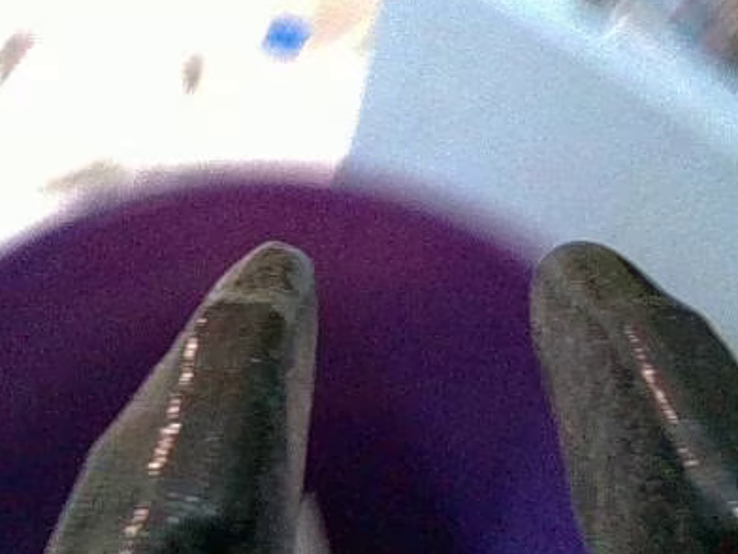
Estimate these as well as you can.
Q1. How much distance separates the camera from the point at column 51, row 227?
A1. Maybe 25 centimetres.

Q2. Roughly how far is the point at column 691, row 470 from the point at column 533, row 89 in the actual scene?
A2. About 29 centimetres, straight-line.

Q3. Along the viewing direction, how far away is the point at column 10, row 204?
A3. Around 99 centimetres.

